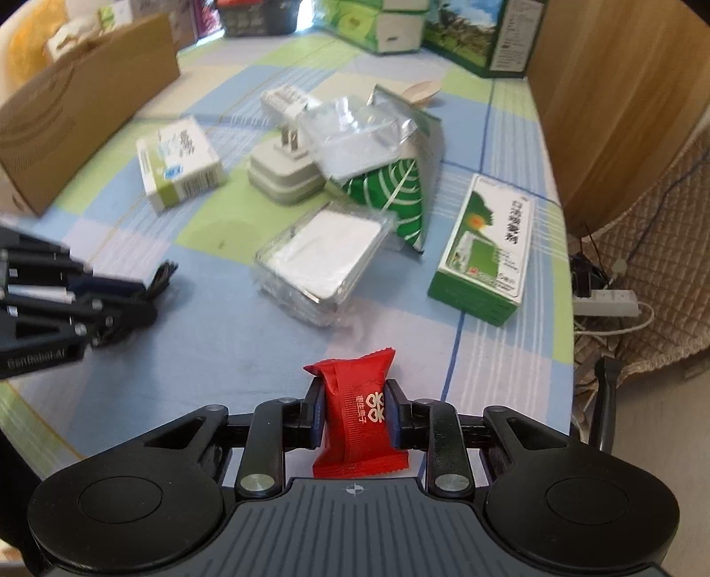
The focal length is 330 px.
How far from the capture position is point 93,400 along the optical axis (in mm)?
167

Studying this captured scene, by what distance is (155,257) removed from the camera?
0.735 feet

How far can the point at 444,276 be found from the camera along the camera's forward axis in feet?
0.64

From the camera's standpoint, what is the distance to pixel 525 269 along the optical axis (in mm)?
196

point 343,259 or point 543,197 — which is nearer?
point 343,259

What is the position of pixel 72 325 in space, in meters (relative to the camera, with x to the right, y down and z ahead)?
(-0.135, 0.008, 0.118)

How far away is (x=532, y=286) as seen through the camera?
8.94 inches

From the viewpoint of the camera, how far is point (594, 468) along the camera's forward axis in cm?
5.2

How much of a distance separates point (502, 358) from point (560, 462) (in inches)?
5.90

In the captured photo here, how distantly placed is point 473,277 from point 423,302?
0.04m

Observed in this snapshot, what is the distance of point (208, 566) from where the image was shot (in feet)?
0.11

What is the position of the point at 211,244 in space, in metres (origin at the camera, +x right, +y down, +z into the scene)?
(-0.106, -0.047, 0.232)

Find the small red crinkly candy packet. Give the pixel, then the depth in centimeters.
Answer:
[357,415], 12.8 centimeters

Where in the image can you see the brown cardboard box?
[84,129]

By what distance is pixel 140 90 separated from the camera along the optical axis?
0.33 m

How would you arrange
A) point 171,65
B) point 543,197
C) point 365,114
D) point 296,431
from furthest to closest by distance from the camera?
point 171,65 > point 543,197 > point 365,114 > point 296,431

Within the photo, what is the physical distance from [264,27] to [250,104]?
0.32 meters

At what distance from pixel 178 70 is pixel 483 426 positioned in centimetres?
60.8

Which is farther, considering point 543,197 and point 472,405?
point 543,197
